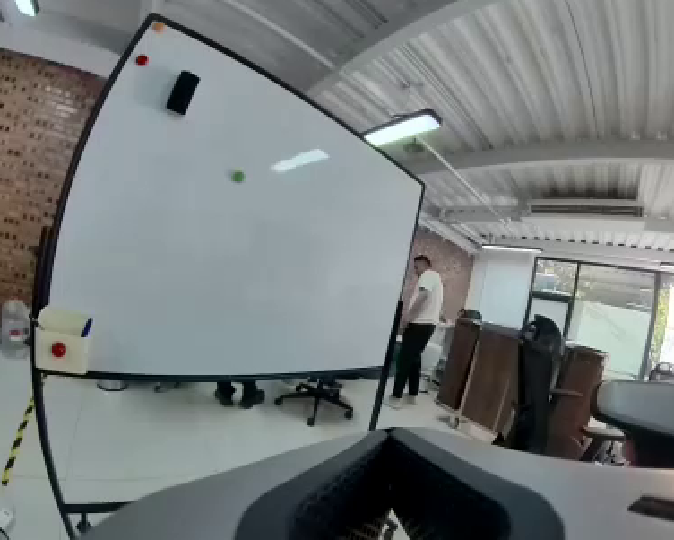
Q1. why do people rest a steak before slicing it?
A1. Resting helps the meat hold on to its juices when it's cut.

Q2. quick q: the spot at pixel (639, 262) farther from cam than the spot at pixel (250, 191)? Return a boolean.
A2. True

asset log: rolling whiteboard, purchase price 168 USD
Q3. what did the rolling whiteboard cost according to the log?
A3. The rolling whiteboard cost 168 USD.

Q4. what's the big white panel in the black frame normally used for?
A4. writing and drawing with markers

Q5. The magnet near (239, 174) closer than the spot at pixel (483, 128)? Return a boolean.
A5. True

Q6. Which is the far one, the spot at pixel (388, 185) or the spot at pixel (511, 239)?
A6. The spot at pixel (511, 239).

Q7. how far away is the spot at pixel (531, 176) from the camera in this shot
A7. 9.0 feet.

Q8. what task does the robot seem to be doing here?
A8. unclear, possibly something at the whiteboard

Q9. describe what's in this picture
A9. A gripper camera view of an office with a mostly blank framed whiteboard holding a few magnets and a black block, with a person in a white t-shirt standing behind it near some chairs.

